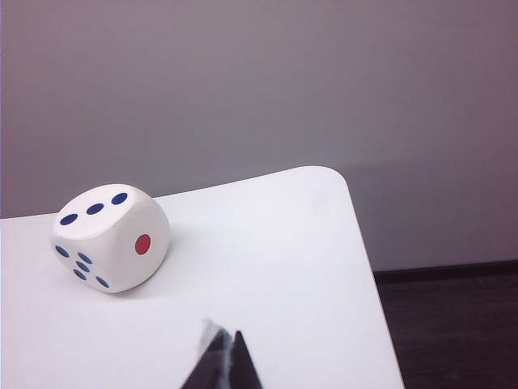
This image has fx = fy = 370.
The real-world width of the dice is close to 11.1 cm.
